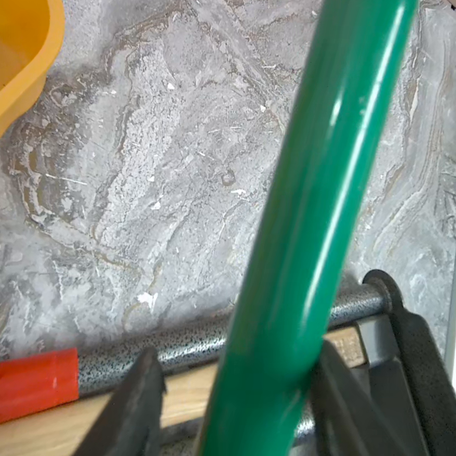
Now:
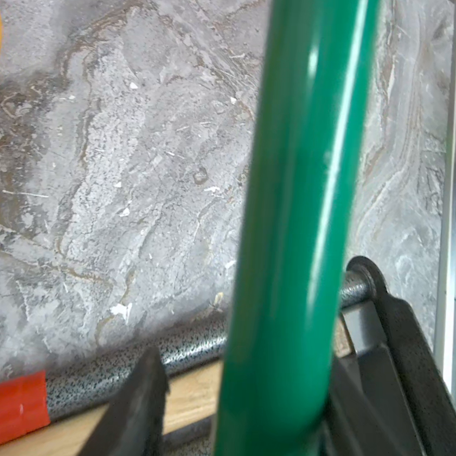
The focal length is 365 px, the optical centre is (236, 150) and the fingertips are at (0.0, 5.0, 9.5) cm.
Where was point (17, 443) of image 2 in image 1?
[49, 413]
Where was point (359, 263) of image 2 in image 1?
[376, 276]
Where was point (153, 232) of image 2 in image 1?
[181, 228]
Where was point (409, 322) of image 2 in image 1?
[424, 337]
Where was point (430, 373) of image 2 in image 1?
[443, 388]
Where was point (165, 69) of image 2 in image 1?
[200, 73]
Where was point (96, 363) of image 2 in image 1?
[125, 345]
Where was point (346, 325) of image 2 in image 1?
[361, 335]
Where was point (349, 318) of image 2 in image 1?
[365, 328]
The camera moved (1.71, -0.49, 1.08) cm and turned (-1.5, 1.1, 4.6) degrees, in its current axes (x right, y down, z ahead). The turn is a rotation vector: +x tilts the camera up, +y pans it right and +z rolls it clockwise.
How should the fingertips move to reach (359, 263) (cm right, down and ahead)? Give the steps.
Match in image 1: (376, 276)
Lens distortion: small
With the camera's turn undone = (376, 276) rotated by (1.5, -1.1, -4.6) degrees = (376, 253)
Disparity in x = 376 - 359 = 17 px
Pixels from centre = 376 - 236 = 140 px
Depth = (focal length * move right - pixels from centre * move ahead) / disparity = (365 * 1.71 - 140 * 1.08) / 17 = (624.15 - 151.2) / 17 = 472.95 / 17 = 27.8 cm
Right of the camera ≈ 9.4 cm
Down from the camera ≈ 8.1 cm
From the fingertips = (right, down, depth) - fingertips = (9.4, 8.1, 27.8) - (0.0, 5.0, 9.5) = (9.4, 3.1, 18.3) cm
Between the fingers? no
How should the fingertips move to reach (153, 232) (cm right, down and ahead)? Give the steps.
Match in image 1: (181, 228)
Lens distortion: small
With the camera's turn undone = (181, 228) rotated by (1.5, -1.1, -4.6) degrees = (180, 223)
Disparity in x = 180 - 153 = 27 px
Pixels from centre = 180 - 236 = -56 px
Depth = (focal length * move right - pixels from centre * move ahead) / disparity = (365 * 1.71 - (-56) * 1.08) / 27 = (624.15 - (-60.48)) / 27 = 684.63 / 27 = 25.4 cm
Right of the camera ≈ -5.7 cm
Down from the camera ≈ 5.4 cm
From the fingertips = (right, down, depth) - fingertips = (-5.7, 5.4, 25.4) - (0.0, 5.0, 9.5) = (-5.7, 0.4, 15.9) cm
Between the fingers? no
